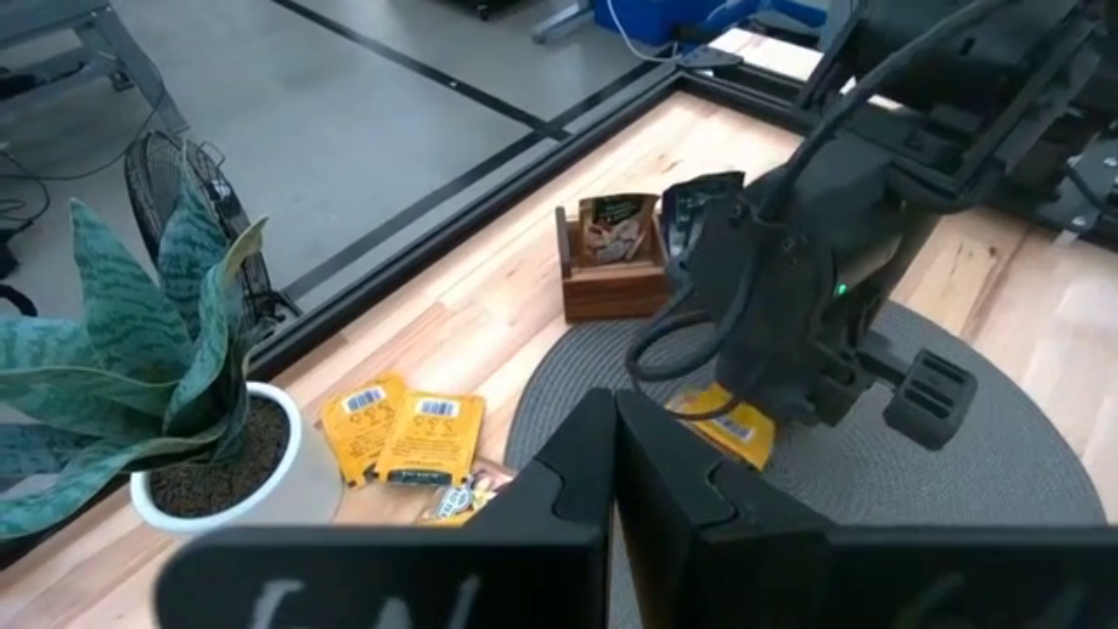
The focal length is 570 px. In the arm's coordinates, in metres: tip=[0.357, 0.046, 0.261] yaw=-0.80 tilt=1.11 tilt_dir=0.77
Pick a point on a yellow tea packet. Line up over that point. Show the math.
Yellow tea packet: at (362, 409)
Spot straight below the gripper: below the picture
Gap right in the picture ~ -0.157 m
Gap up in the picture ~ 0.174 m
Picture right, in the arm's axes = (cos(yaw), sin(yaw)) = (cos(-0.80), sin(-0.80)) = (0.697, -0.717)
Picture up, in the arm's axes = (-sin(yaw), cos(yaw)) = (0.717, 0.697)
Move = gap right * picture right + gap up * picture up = -0.157 * (0.697, -0.717) + 0.174 * (0.717, 0.697) = (0.015, 0.234) m
Target = tip + move = (0.357, 0.046) + (0.015, 0.234) = (0.372, 0.280) m
Distance to move = sqrt(0.015**2 + 0.234**2) = 0.234 m
Lined up already (within 0.02 m)? 0.234 >= 0.02, so no
